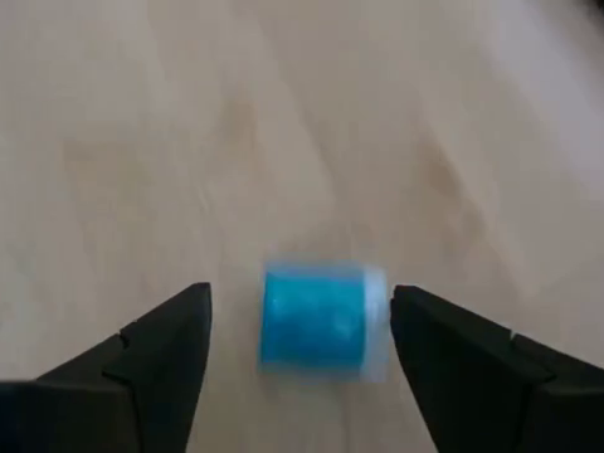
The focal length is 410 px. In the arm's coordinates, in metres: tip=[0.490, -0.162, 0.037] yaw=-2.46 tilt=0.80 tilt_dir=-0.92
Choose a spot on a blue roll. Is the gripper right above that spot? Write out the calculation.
Blue roll: pixel (315, 320)
Spot straight below the gripper: (300, 299)
Gap right in the image ≈ 0.003 m
Gap up in the image ≈ -0.008 m
Image right, in the arm's axes = (cos(yaw), sin(yaw)) = (cos(-2.46), sin(-2.46)) = (-0.777, -0.630)
Image up, in the arm's axes = (-sin(yaw), cos(yaw)) = (0.630, -0.777)
Move = gap right × image right + gap up × image up = 0.003 × (-0.777, -0.630) + (-0.008) × (0.630, -0.777) = (-0.007, 0.004) m
Target = tip + move = (0.490, -0.162) + (-0.007, 0.004) = (0.483, -0.158) m
Distance to move = √((-0.007)² + 0.004²) = 0.008 m
Lined up (within 0.02 m)? 0.008 < 0.02, so yes
